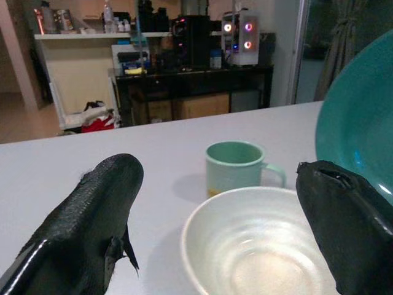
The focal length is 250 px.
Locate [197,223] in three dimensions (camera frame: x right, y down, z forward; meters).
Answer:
(0.001, 0.078, 0.256)

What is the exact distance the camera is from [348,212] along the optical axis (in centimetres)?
7.1

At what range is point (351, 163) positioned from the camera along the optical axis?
9.69 inches

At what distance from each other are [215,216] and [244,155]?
5.47 inches

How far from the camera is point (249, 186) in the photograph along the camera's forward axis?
1.131 feet

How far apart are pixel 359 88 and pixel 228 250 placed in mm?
224

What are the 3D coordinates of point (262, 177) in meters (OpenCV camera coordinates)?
(0.116, 0.053, 0.440)

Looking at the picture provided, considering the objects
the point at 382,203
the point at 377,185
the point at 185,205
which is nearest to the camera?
the point at 382,203

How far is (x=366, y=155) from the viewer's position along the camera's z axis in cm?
23.8

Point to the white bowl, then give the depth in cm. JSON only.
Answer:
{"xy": [252, 245], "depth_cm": 28.1}

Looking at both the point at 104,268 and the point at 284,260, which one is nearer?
the point at 104,268

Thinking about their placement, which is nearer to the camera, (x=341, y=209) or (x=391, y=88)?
(x=341, y=209)

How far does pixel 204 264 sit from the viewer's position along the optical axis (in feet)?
0.813

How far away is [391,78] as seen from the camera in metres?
0.236

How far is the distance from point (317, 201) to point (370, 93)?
232 millimetres

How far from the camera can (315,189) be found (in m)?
0.085

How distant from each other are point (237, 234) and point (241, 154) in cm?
14.1

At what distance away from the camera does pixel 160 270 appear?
0.267 m
